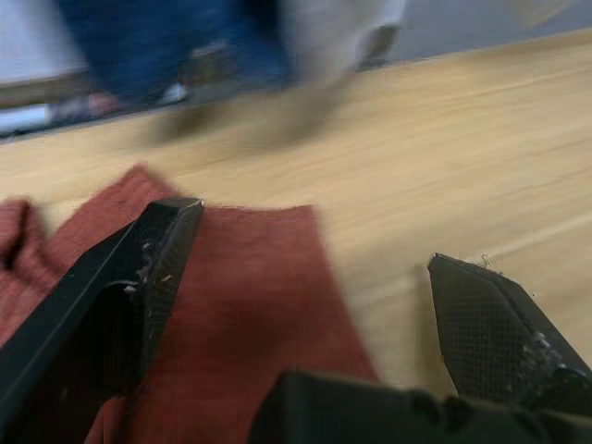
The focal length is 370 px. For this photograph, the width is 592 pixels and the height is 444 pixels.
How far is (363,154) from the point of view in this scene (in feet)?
0.47

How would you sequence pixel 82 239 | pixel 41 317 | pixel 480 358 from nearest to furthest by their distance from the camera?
1. pixel 41 317
2. pixel 480 358
3. pixel 82 239

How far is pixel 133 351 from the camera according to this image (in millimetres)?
66

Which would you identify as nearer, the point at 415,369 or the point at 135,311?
the point at 135,311

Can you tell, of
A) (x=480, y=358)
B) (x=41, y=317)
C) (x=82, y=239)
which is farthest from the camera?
(x=82, y=239)

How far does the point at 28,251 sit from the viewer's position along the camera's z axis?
103mm

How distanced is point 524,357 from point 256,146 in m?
0.11

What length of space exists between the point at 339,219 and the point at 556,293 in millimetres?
72

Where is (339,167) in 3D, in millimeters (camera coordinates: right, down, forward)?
(17, -20, 139)

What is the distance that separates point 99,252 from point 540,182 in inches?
6.03

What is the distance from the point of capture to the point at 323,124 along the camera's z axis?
0.501ft

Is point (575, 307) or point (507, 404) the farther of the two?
point (575, 307)

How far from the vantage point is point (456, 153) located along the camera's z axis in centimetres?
14.9

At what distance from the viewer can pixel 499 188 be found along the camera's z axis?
0.457 ft

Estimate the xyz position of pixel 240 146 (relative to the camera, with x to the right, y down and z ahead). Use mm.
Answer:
(-21, -29, 142)

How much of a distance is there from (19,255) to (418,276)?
0.383ft

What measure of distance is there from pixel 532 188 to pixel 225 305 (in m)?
0.12

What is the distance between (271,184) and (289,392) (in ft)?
0.29

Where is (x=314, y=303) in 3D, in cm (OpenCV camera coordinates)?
(0.5, 2.3, 10.2)

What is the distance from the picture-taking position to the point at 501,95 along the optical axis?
173mm

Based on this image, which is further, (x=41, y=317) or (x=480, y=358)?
(x=480, y=358)

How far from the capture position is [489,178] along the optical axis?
0.466ft

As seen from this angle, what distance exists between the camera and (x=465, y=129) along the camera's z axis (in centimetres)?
15.8
